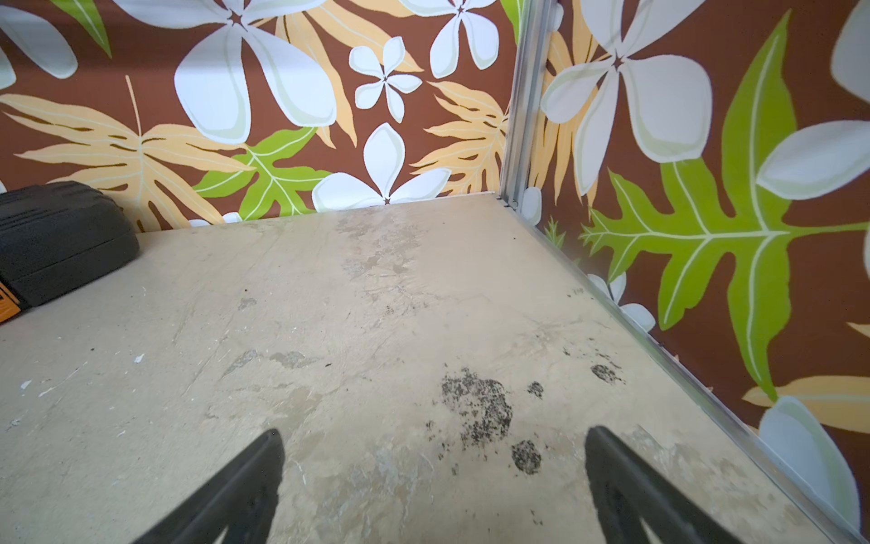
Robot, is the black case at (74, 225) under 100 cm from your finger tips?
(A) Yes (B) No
(A)

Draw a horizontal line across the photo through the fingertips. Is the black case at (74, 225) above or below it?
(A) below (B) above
(B)

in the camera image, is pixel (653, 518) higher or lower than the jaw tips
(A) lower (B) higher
(A)

